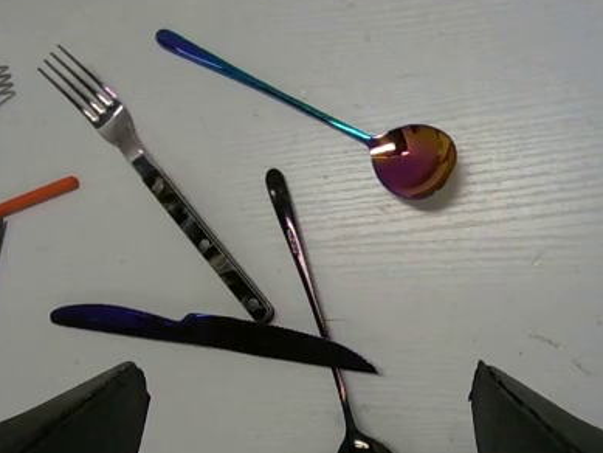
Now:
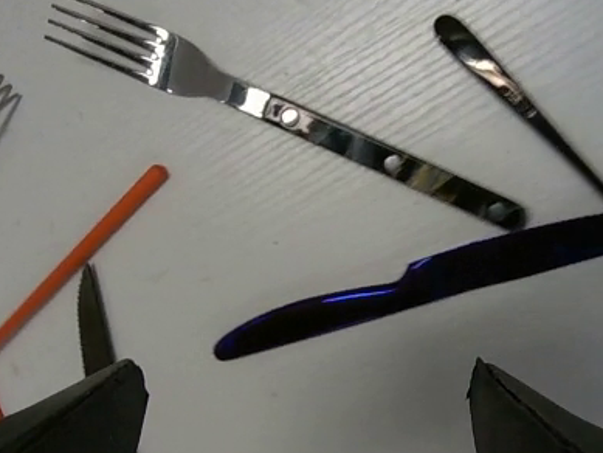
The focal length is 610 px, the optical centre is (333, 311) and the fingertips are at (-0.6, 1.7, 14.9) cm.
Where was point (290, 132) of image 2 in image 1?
[155, 195]
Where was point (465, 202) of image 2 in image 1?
[236, 289]
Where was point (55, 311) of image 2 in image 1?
out of view
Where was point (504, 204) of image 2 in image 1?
[258, 301]
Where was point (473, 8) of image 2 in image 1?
[294, 173]
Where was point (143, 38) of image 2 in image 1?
[102, 95]
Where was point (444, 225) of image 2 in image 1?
[220, 298]
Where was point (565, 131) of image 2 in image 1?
[315, 273]
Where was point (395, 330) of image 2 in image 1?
[165, 354]
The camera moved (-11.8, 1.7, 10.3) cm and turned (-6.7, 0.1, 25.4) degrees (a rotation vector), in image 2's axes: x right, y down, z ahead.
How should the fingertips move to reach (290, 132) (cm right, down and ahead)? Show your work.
In image 1: (155, 195)
Lens distortion: small
With the camera's turn undone = (155, 195) rotated by (6.7, -0.1, -25.4) degrees = (101, 212)
Shift in x = 101 - 290 = -189 px
Pixels from centre = 101 - 333 = -232 px
Depth = (focal length * move right - pixels from centre * move ahead) / shift = (610 * (-11.8) - (-232) * 10.3) / (-189) = (-7198 - (-2389.6)) / (-189) = -4808.4 / (-189) = 25.4 cm
Right of the camera = (x - centre x) * depth / focal length = (290 - 333) * 25.4 / 610 = -1.8 cm
Down from the camera = (y - centre y) * depth / focal length = (132 - 311) * 25.4 / 610 = -7.5 cm
From the fingertips = (right, down, depth) - fingertips = (-1.8, -7.5, 25.4) - (-0.6, 1.7, 14.9) = (-1.2, -9.2, 10.5) cm
Between the fingers? no
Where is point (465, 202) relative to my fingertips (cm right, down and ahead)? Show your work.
In image 1: (236, 289)
Lens distortion: small
With the camera's turn undone = (236, 289) rotated by (6.7, -0.1, -25.4) degrees = (219, 264)
Shift in x = 219 - 465 = -246 px
Pixels from centre = 219 - 333 = -114 px
Depth = (focal length * move right - pixels from centre * move ahead) / shift = (610 * (-11.8) - (-114) * 10.3) / (-246) = (-7198 - (-1174.2)) / (-246) = -6023.8 / (-246) = 24.5 cm
Right of the camera = (x - centre x) * depth / focal length = (465 - 333) * 24.5 / 610 = 5.3 cm
Down from the camera = (y - centre y) * depth / focal length = (202 - 311) * 24.5 / 610 = -4.4 cm
From the fingertips = (right, down, depth) - fingertips = (5.3, -4.4, 24.5) - (-0.6, 1.7, 14.9) = (5.9, -6.1, 9.6) cm
Between the fingers? no
